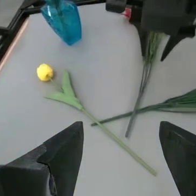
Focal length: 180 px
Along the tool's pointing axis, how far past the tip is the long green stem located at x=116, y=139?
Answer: 15 cm
